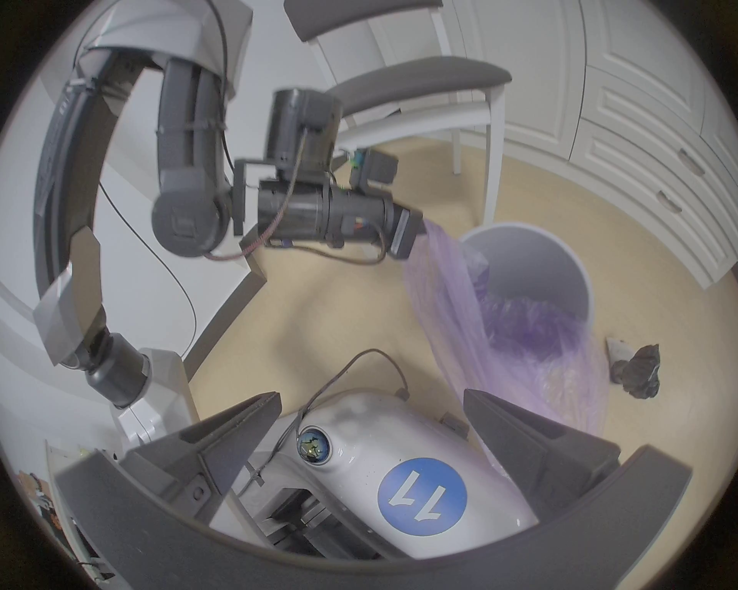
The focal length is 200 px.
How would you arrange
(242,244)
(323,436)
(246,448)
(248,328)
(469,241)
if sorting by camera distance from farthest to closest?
(242,244)
(248,328)
(469,241)
(323,436)
(246,448)

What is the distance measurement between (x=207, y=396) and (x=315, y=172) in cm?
100.0

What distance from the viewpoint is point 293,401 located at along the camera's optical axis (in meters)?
0.530

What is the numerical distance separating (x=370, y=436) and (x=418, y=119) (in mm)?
452

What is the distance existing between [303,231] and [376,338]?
0.401 metres

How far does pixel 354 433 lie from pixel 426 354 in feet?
0.978

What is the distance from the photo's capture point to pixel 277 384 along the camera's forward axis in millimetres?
573

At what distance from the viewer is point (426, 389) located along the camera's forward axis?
42.7cm

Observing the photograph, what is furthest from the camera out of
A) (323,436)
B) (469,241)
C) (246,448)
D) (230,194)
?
(469,241)

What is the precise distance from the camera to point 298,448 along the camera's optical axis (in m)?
0.200

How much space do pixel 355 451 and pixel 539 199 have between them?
840 mm

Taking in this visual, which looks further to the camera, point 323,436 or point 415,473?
point 323,436

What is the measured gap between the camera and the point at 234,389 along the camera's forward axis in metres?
0.628

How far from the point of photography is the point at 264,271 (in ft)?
2.710

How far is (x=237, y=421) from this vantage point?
5.5 cm

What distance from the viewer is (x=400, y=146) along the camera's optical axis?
889 millimetres

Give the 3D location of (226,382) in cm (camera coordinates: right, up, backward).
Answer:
(-57.3, -34.9, -65.6)

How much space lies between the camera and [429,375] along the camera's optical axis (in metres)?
0.437

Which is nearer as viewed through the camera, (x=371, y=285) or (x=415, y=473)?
(x=415, y=473)

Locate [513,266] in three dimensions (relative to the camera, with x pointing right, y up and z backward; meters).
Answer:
(0.267, 0.054, -0.319)

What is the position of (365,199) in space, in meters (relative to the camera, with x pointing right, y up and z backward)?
(-0.004, 0.091, -0.176)

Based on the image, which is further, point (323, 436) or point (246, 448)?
point (323, 436)

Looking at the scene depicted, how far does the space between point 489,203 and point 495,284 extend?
183 millimetres
